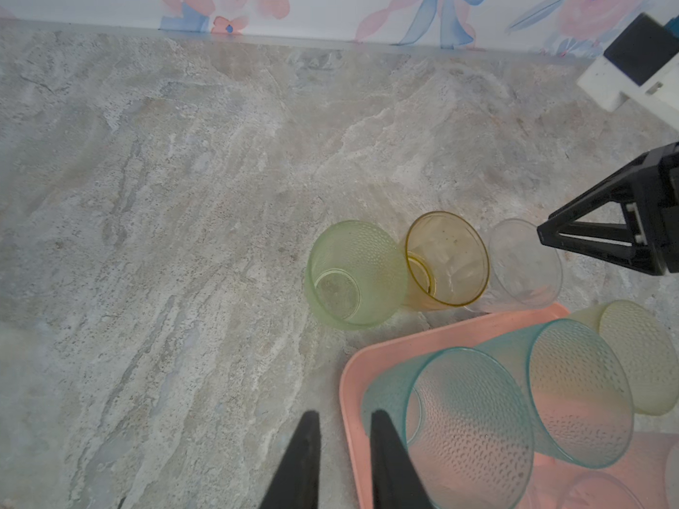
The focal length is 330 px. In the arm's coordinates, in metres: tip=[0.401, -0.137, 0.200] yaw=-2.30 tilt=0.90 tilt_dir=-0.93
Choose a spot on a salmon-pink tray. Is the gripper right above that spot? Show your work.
Salmon-pink tray: at (467, 333)
Where the gripper would land: (289, 405)
Gap right in the picture ≈ 0.169 m
Gap up in the picture ≈ 0.057 m
Picture right, in the arm's axes = (cos(yaw), sin(yaw)) = (cos(-2.30), sin(-2.30)) = (-0.666, -0.746)
Picture up, in the arm's axes = (-sin(yaw), cos(yaw)) = (0.746, -0.666)
Move = gap right × picture right + gap up × picture up = 0.169 × (-0.666, -0.746) + 0.057 × (0.746, -0.666) = (-0.070, -0.164) m
Target = tip + move = (0.401, -0.137) + (-0.070, -0.164) = (0.331, -0.301) m
Distance to move = √((-0.070)² + (-0.164)²) = 0.178 m
Lined up (within 0.02 m)? 0.178 ≥ 0.02, so no
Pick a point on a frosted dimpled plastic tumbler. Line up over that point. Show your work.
Frosted dimpled plastic tumbler: at (563, 367)
Where the gripper would land: (289, 405)
Gap right in the picture ≈ 0.160 m
Gap up in the picture ≈ 0.021 m
Picture right, in the arm's axes = (cos(yaw), sin(yaw)) = (cos(-2.30), sin(-2.30)) = (-0.666, -0.746)
Picture up, in the arm's axes = (-sin(yaw), cos(yaw)) = (0.746, -0.666)
Move = gap right × picture right + gap up × picture up = 0.160 × (-0.666, -0.746) + 0.021 × (0.746, -0.666) = (-0.091, -0.133) m
Target = tip + move = (0.401, -0.137) + (-0.091, -0.133) = (0.310, -0.270) m
Distance to move = √((-0.091)² + (-0.133)²) = 0.161 m
Lined up already (within 0.02 m)? 0.161 ≥ 0.02, so no
